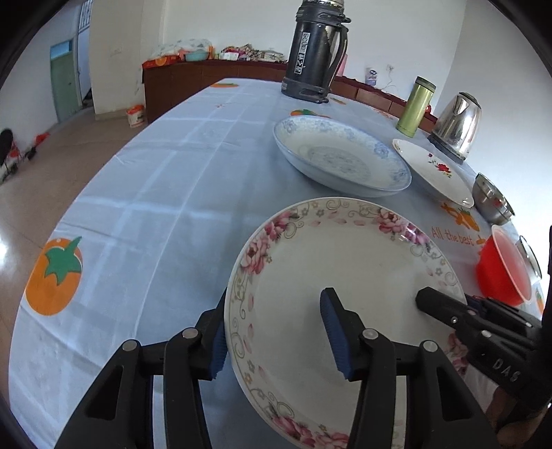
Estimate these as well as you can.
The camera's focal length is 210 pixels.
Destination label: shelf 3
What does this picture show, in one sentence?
A black gripper is at a white flower-rimmed plate on a cloth-covered table set with other dishes and flasks.

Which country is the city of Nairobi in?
Nairobi is in Kenya.

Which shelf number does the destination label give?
Shelf 3

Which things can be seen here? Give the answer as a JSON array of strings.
["white plate with pink floral border", "white dish with blue pattern", "white plate with red flower and dark rim", "black flask with handle", "green bottle", "silver metal jug", "metal bowl", "red container", "pale blue tablecloth with orange fruit print", "dark wooden cabinet", "black gripper fingers"]

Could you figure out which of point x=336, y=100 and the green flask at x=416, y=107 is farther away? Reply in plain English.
Of point x=336, y=100 and the green flask at x=416, y=107, the more remote from the camera is point x=336, y=100.

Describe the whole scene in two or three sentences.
A wide-angle view shows a long table with a pale blue cloth printed with orange fruit, holding plates, a metal bowl, a red container and several flasks or jugs. Black gripper fingers are in the foreground around a white plate with a pink floral border. Behind the table are a dark wooden cabinet with items on top and plain white walls.

